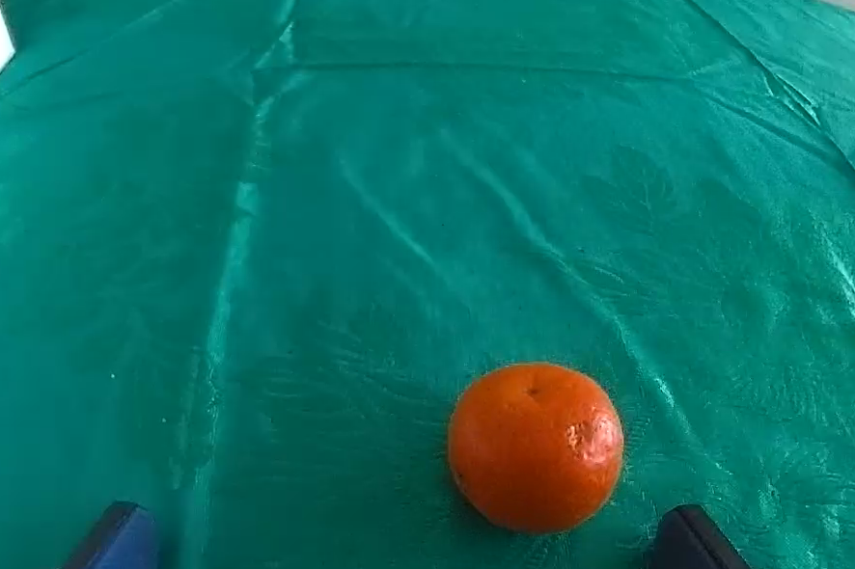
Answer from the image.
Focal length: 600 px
I'd like the distance from the camera to the round orange tangerine. Give it in millimetres. Just the number. 96
The round orange tangerine located at (535, 446) from the green patterned tablecloth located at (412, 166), distance (millimetres)? Just the number. 111
Find the true width of the round orange tangerine. Give it in millimetres. Just the number. 32
In this picture, how far from the camera is the green patterned tablecloth (millimetres)? Just the number. 179
